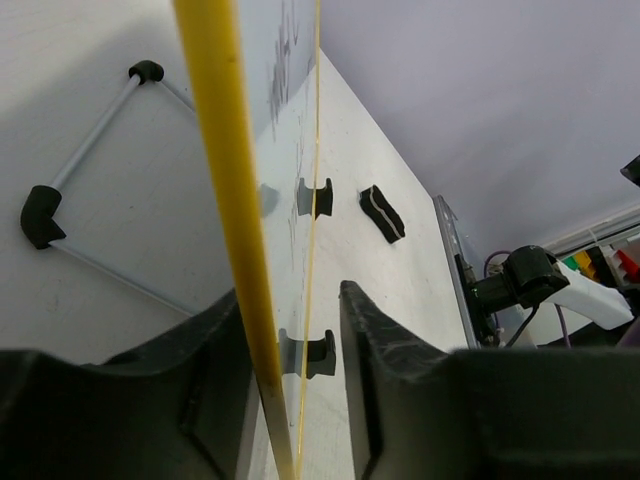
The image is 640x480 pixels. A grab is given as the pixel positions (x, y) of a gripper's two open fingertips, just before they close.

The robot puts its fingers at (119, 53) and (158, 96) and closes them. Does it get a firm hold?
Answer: Yes

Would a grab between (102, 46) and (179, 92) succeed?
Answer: Yes

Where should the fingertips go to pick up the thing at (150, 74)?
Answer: [[122, 47], [164, 100]]

